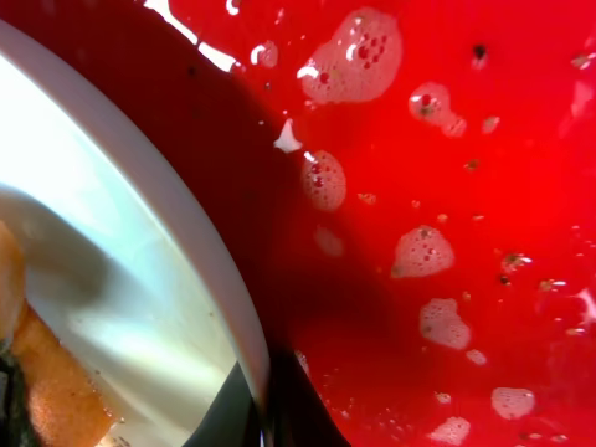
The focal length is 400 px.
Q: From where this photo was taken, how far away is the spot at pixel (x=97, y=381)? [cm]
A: 11.9 centimeters
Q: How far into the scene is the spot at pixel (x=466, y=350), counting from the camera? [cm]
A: 7.6 centimeters
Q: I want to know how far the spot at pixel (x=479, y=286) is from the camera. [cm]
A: 6.9 centimeters
